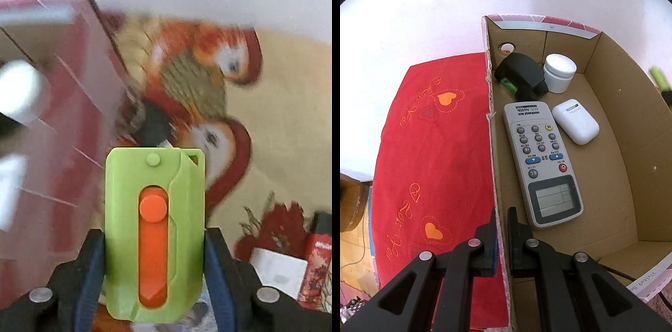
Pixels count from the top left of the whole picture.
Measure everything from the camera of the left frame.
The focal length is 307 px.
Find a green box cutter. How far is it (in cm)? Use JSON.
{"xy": [156, 237], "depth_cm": 10.9}
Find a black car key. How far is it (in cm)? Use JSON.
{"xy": [153, 126], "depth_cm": 29.8}
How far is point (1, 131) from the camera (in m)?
0.330
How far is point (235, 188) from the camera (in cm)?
26.6
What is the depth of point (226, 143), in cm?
27.9
